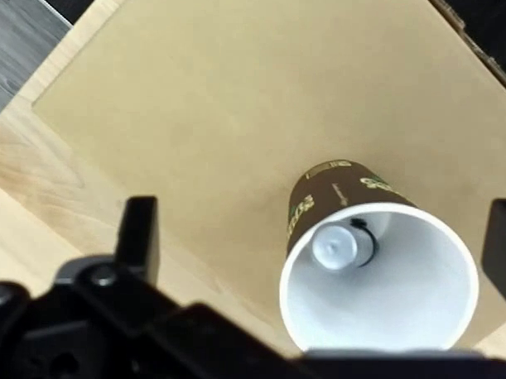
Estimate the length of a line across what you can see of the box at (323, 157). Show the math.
True span ≈ 21.2 cm
Endpoints: (209, 269), (460, 24)
Span in the image = √((460 - 209)² + (269 - 24)²) = 351 px
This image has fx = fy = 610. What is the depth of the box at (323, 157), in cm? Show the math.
Distance from the camera = focal length × true span / span in the image = 610 × 21.2 / 351 = 36.8 cm
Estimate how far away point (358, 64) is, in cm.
35.2
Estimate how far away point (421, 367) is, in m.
0.095
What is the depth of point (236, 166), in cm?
37.4
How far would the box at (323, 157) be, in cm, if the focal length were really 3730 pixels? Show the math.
Distance from the camera = focal length × true span / span in the image = 3730 × 21.2 / 351 = 225.3 cm
